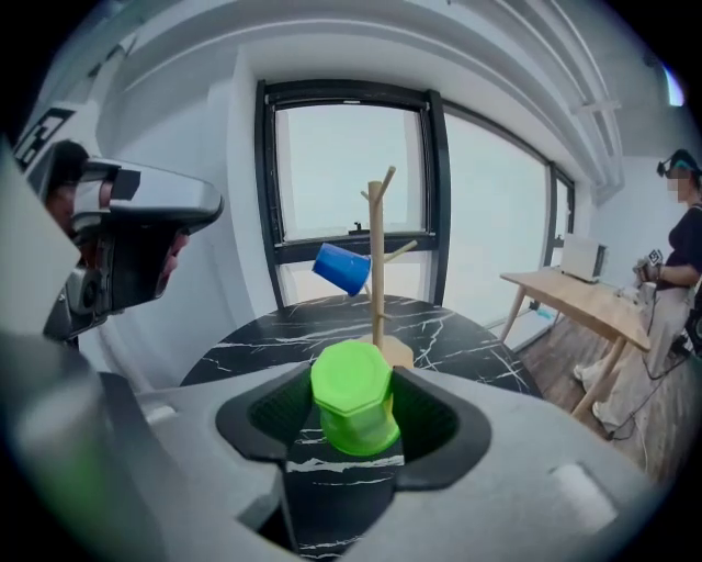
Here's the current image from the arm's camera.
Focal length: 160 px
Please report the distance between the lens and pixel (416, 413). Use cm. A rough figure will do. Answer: Depth: 7 centimetres.
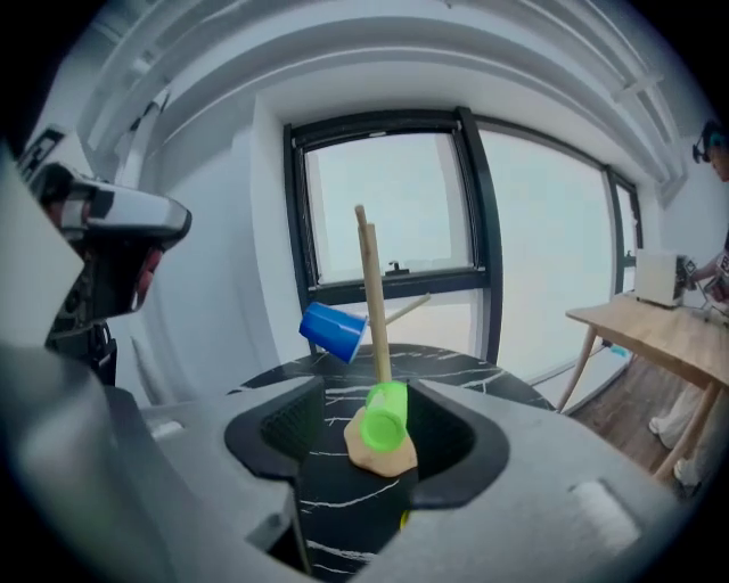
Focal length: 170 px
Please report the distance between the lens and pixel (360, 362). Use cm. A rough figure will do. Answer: Depth: 52 centimetres.
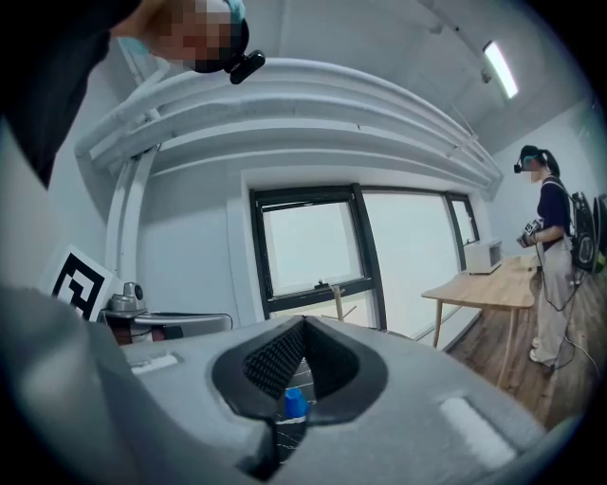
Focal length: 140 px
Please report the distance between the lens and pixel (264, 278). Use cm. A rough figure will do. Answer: Depth: 99 centimetres.
